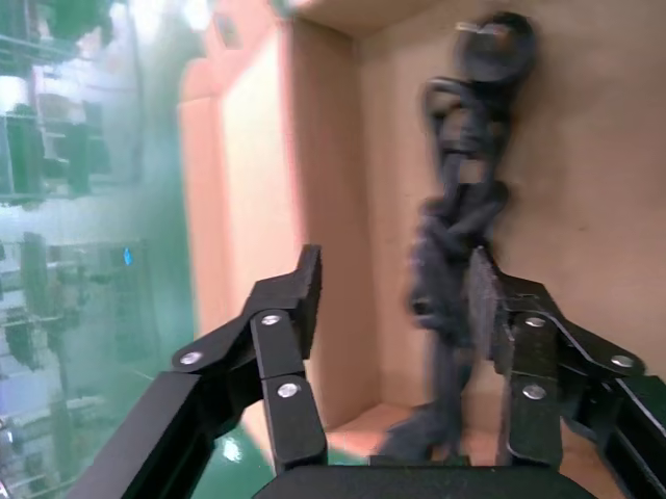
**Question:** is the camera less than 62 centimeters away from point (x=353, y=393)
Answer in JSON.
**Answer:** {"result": true}

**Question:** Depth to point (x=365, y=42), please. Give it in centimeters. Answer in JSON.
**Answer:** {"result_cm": 27.2}

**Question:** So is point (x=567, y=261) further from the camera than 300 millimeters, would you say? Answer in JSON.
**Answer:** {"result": false}

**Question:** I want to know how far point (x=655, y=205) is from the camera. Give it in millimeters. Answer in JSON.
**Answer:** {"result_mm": 176}

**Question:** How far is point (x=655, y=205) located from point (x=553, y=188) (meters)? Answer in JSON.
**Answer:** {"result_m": 0.042}

